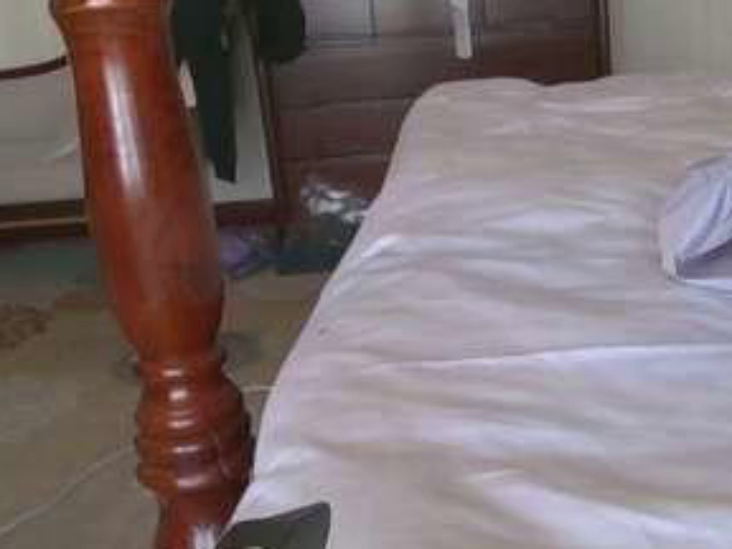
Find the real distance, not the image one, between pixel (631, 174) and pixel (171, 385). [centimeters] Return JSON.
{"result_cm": 44.3}
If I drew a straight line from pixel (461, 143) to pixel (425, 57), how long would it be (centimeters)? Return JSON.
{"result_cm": 212.2}
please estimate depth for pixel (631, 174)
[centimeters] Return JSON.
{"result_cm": 89.5}
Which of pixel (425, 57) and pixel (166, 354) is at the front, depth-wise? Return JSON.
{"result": "pixel (166, 354)"}
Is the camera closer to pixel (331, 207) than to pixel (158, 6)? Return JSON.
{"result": false}
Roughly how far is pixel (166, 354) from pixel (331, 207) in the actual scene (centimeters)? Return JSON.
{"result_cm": 260.8}
